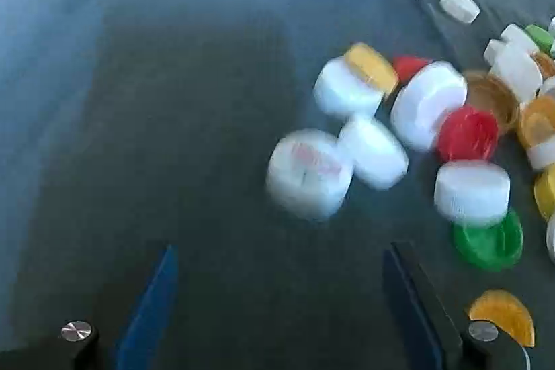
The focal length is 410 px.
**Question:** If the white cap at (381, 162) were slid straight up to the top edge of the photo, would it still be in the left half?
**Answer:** No.

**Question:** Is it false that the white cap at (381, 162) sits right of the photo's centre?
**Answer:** No.

